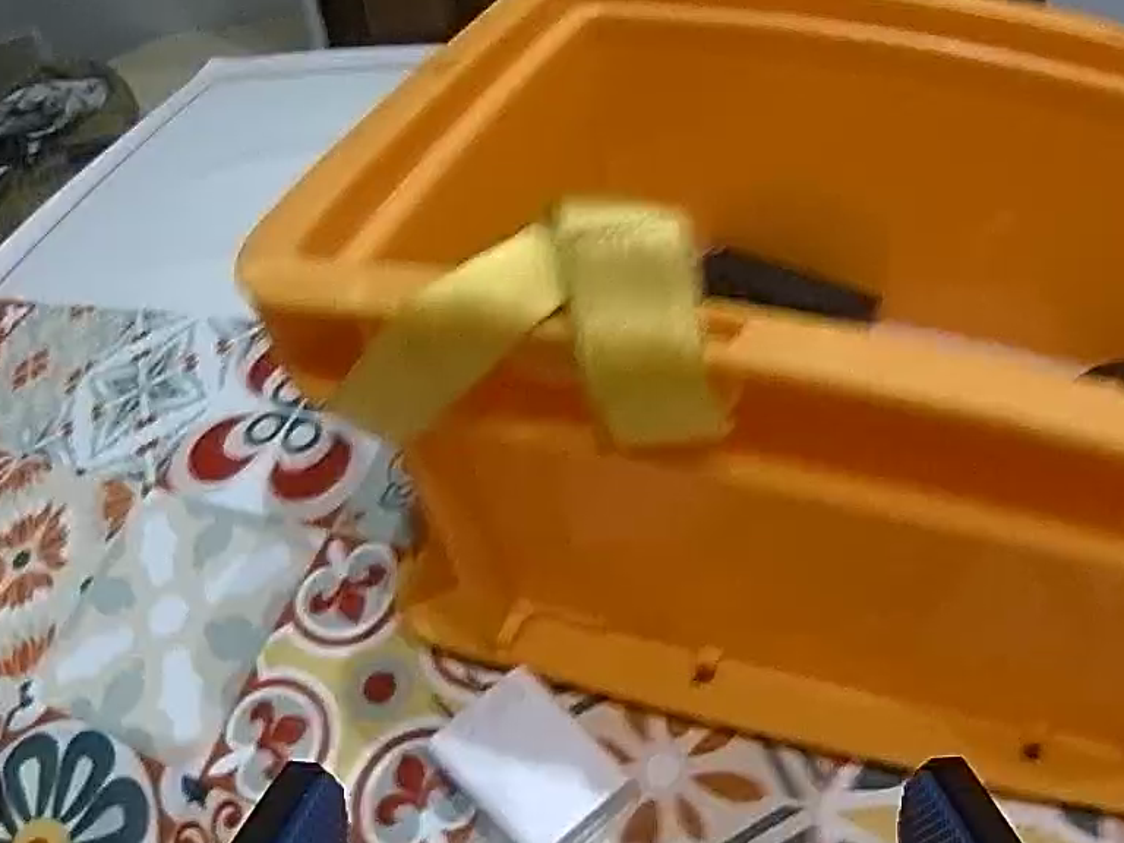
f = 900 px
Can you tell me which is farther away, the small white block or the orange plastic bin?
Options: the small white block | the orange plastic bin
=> the small white block
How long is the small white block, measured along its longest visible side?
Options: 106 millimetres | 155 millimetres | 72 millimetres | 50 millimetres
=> 50 millimetres
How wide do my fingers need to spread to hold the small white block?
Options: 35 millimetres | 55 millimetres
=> 35 millimetres
